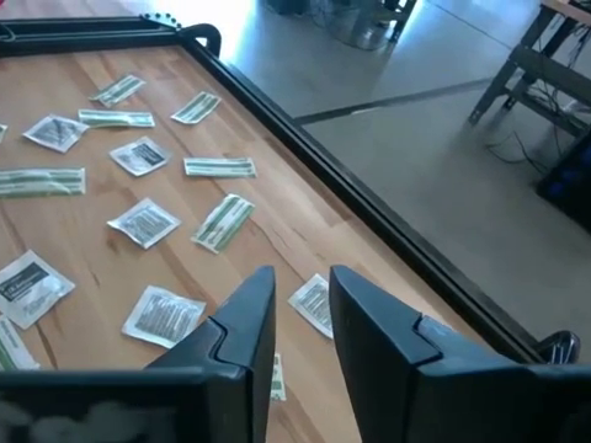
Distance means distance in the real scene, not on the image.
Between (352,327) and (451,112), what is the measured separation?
3181 mm

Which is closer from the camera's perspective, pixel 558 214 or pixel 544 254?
pixel 544 254

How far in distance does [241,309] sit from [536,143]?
11.191 feet

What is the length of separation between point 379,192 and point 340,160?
0.28 m

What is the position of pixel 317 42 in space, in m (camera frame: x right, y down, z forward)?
(0.167, -1.421, 3.175)

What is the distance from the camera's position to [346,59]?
3.10 metres

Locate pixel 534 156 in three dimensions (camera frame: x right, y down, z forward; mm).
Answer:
(1632, -442, 2815)

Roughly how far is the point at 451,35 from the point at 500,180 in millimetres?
2410

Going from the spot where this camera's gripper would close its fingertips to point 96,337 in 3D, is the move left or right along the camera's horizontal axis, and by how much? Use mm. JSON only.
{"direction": "left", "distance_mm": 164}

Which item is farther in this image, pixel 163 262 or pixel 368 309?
pixel 163 262

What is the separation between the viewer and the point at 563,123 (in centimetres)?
268.0

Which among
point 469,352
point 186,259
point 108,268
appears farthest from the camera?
point 186,259

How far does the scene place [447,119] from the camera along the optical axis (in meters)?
2.84

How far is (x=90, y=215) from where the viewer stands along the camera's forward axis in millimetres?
390

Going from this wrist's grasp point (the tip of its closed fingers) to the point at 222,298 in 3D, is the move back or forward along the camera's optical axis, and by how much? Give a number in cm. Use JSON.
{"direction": "forward", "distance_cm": 26.3}

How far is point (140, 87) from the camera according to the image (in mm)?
567

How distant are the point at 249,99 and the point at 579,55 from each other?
3033 mm

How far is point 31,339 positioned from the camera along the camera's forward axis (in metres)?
0.30

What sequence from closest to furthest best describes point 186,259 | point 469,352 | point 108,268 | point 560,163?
point 469,352, point 108,268, point 186,259, point 560,163

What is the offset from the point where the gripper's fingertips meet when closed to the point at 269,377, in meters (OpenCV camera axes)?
(-0.010, 0.016, -0.024)

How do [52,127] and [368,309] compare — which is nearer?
[368,309]

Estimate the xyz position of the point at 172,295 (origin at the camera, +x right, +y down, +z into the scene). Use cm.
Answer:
(-11.1, 6.7, 35.8)

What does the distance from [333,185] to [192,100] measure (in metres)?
0.24

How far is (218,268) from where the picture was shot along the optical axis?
394 mm

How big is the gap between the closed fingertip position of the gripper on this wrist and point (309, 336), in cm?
27.8

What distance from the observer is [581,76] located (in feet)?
7.69

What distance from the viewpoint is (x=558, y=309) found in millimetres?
1846
